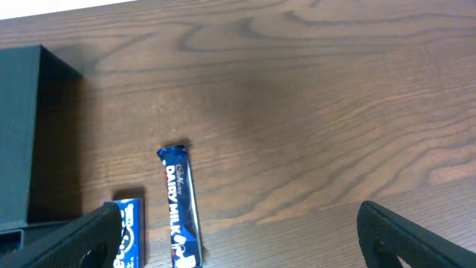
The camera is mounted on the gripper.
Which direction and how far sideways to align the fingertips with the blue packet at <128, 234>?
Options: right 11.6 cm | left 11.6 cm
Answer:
left 11.6 cm
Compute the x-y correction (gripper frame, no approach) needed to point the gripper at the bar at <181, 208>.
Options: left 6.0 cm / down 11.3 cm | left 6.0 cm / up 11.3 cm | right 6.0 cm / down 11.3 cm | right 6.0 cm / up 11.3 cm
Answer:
left 6.0 cm / down 11.3 cm
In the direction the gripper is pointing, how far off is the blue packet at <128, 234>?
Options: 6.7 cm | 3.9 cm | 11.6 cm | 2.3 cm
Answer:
11.6 cm
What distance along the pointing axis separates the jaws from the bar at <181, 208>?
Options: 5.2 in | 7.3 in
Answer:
5.2 in
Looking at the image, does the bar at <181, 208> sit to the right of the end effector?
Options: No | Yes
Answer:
No
